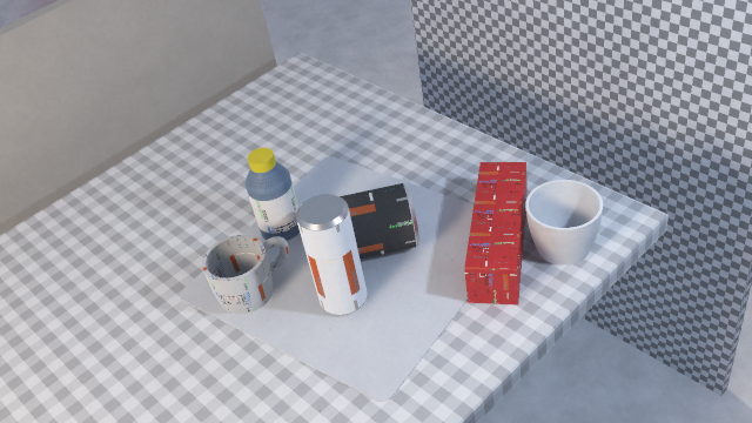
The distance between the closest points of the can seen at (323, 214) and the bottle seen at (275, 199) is 9.9 cm.
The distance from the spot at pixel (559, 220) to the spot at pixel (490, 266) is 13.9 cm.
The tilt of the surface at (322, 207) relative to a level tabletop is 0 degrees.
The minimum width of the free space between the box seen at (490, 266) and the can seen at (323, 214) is 10.9 cm.
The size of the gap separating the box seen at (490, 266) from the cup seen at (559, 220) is 0.5 cm.
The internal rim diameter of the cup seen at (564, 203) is 7.4 cm.
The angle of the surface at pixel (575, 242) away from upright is 8 degrees.
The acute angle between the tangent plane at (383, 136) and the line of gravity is 90 degrees.
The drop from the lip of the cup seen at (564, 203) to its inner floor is 6.0 cm.
